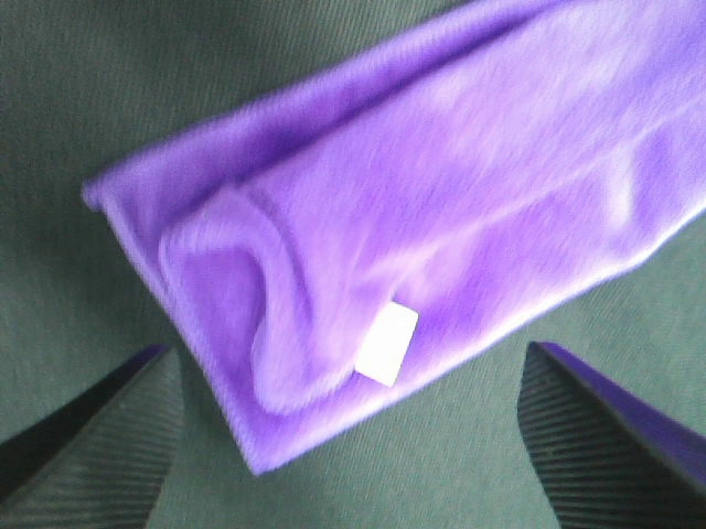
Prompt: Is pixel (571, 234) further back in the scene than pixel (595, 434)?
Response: yep

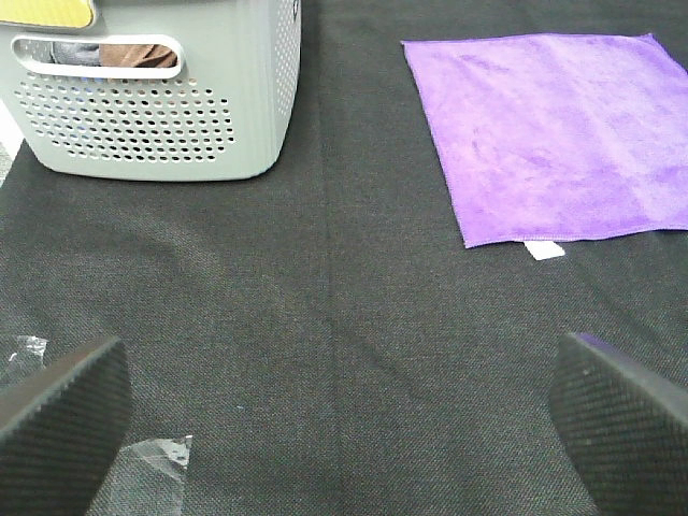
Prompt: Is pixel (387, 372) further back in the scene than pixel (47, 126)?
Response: nope

